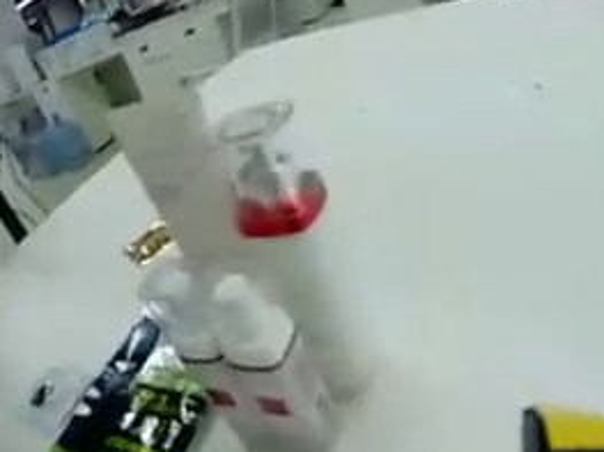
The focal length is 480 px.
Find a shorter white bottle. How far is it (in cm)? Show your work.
Location: (274, 375)
Opposite edges: (235, 383), (304, 350)
Span in pixels = √((304 - 235)² + (383 - 350)²) = 76 px
Real span ≈ 3.4 cm
Depth = focal length · real span / span in pixels = 480 · 3.4 / 76 = 21.5 cm
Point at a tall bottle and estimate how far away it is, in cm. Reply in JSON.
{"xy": [281, 196], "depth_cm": 21.0}
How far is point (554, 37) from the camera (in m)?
0.581
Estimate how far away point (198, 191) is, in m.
0.231
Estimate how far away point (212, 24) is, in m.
2.556
